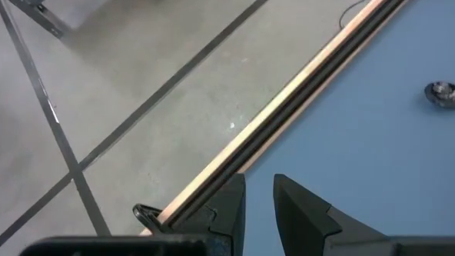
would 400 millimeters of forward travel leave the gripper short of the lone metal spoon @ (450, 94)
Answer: no
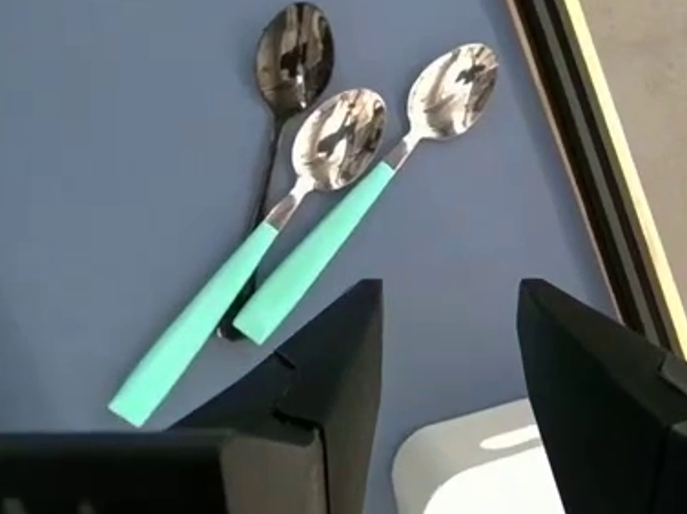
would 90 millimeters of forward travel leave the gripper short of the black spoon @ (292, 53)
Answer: yes
